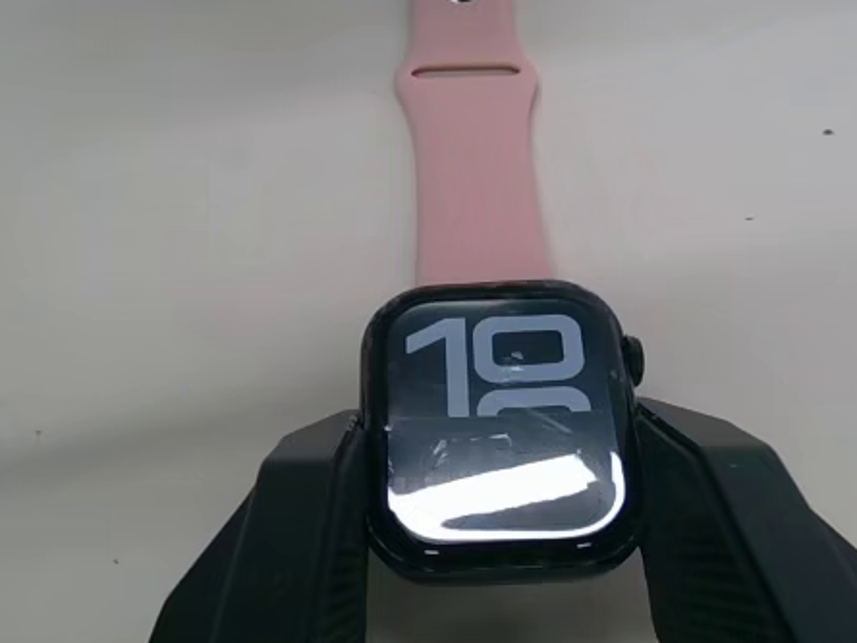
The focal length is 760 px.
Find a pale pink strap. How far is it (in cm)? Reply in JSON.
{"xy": [481, 223], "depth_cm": 12.0}
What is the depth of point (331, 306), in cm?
11.4
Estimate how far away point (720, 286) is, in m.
0.115
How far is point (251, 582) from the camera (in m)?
0.063
